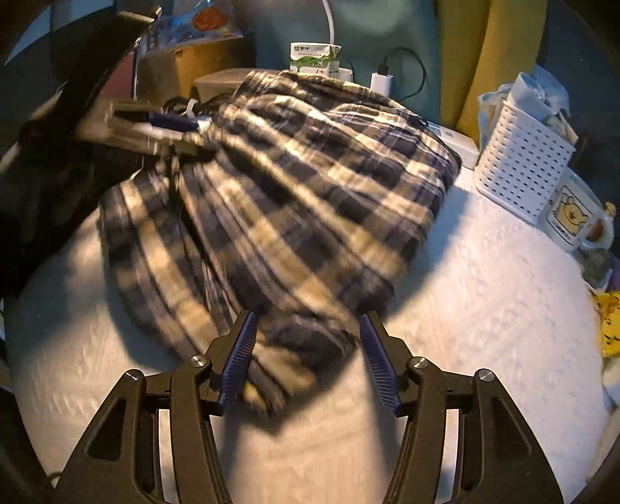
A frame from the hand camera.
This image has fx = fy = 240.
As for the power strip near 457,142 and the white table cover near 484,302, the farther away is the power strip.
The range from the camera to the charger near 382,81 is 25.5 cm.
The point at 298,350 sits 10.7 cm from the camera.
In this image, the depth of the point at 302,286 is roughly 12.2 cm.
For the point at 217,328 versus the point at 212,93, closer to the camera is the point at 217,328.
